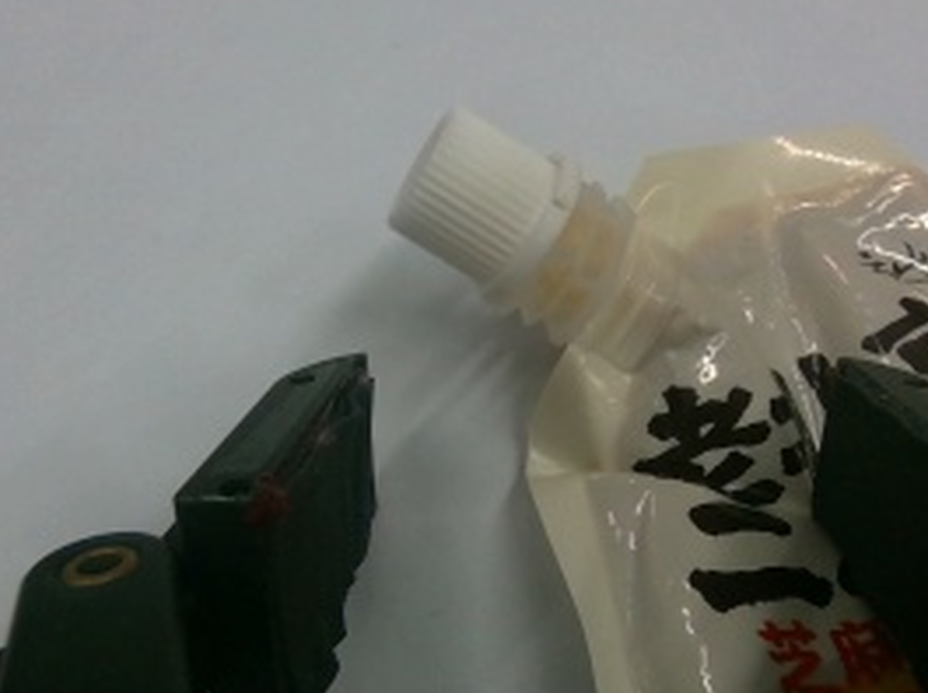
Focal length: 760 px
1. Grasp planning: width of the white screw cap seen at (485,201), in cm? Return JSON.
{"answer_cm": 1.9}
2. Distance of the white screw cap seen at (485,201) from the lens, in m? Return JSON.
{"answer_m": 0.090}
